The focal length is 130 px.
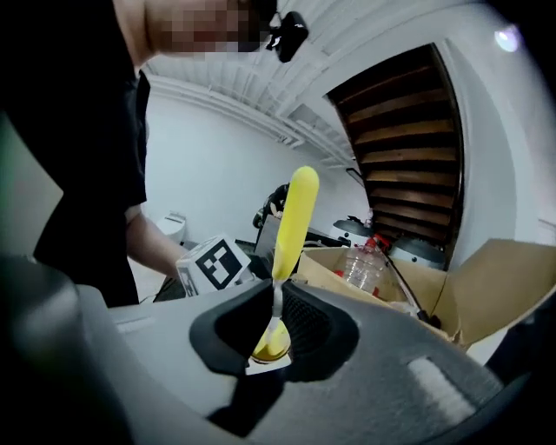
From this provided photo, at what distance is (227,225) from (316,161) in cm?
239.1

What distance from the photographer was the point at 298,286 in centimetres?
9.3

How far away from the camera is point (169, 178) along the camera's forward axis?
5.830ft

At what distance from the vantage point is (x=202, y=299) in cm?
6.4

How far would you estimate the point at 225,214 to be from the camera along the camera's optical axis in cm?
227.9

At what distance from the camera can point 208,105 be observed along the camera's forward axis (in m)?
1.646

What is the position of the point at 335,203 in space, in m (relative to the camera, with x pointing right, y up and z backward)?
(1.499, 0.368, -3.234)

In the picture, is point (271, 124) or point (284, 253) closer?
point (284, 253)

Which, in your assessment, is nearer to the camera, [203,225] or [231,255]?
[231,255]

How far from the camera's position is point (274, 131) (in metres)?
2.199

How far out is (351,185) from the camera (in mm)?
3275

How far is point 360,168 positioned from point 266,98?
1820 mm

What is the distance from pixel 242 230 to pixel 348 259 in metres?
2.136

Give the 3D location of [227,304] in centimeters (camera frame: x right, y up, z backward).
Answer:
(-2.9, -4.9, -6.3)

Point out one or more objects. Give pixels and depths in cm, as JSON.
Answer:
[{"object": "brush", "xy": [296, 213], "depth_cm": 9.1}]

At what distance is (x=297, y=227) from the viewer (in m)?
0.094

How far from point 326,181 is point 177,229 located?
3.155 m

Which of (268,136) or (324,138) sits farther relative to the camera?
(268,136)
